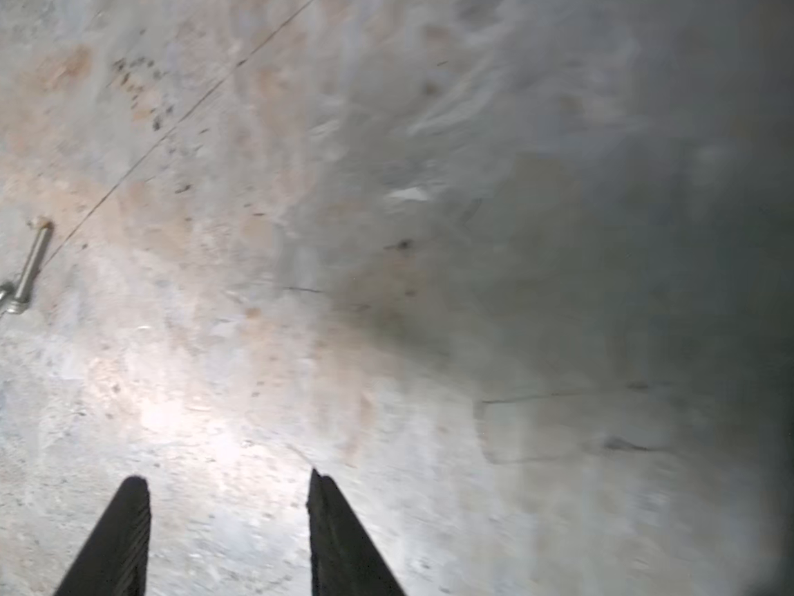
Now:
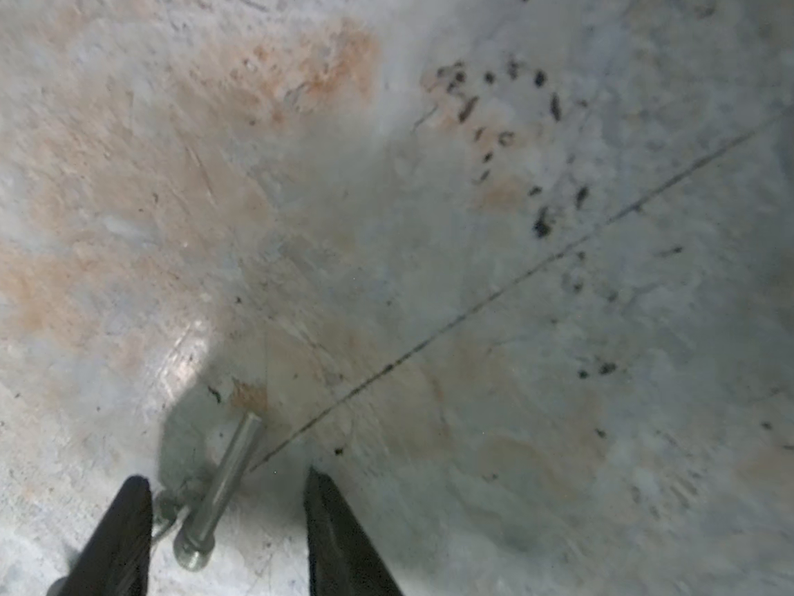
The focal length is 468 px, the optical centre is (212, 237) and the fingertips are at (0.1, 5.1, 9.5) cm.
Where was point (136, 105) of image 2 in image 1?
out of view
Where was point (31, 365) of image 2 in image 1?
out of view
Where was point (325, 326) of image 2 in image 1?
[76, 182]
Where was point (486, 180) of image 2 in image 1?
[135, 107]
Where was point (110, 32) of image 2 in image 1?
out of view
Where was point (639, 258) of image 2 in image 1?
[193, 135]
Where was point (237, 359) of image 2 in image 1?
[39, 204]
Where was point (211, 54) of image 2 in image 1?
[28, 61]
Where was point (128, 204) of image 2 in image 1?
out of view
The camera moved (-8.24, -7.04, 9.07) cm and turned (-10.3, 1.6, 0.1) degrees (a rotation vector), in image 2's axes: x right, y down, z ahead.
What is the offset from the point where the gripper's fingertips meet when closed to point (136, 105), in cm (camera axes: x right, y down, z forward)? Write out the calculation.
Match in image 1: out of view, so can't triangulate
Depth by eye: about 9.2 cm
Right of the camera: about -1.5 cm
Down from the camera: about -2.4 cm
From the fingertips = (right, down, depth) - fingertips = (-1.5, -2.4, 9.2) - (0.1, 5.1, 9.5) = (-1.6, -7.5, -0.3) cm
If I closed now, would that point be between the fingertips? no
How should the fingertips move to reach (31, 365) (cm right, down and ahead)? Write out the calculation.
Match in image 1: out of view, so can't triangulate
Depth by eye: about 10.8 cm
Right of the camera: about -4.2 cm
Down from the camera: about 2.8 cm
From the fingertips = (right, down, depth) - fingertips = (-4.2, 2.8, 10.8) - (0.1, 5.1, 9.5) = (-4.3, -2.3, 1.3) cm
If I closed now, would that point be between the fingertips? no
